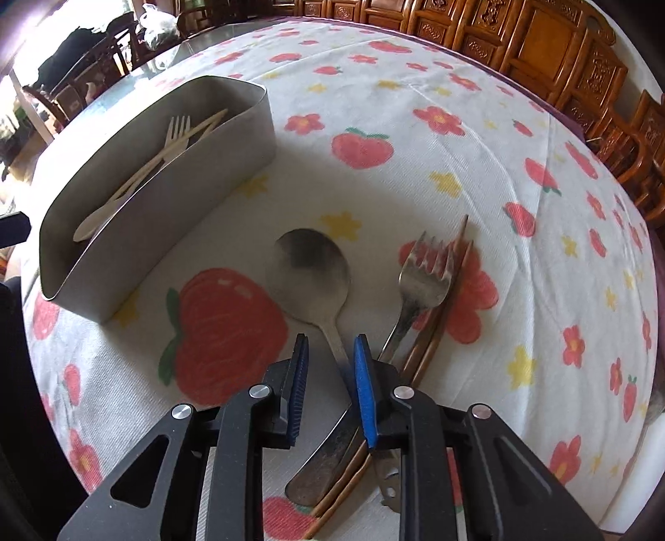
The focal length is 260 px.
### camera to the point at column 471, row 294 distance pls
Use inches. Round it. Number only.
5

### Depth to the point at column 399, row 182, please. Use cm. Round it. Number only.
17

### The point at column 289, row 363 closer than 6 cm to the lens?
No

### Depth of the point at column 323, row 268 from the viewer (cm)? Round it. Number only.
14

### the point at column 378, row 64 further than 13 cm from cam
Yes

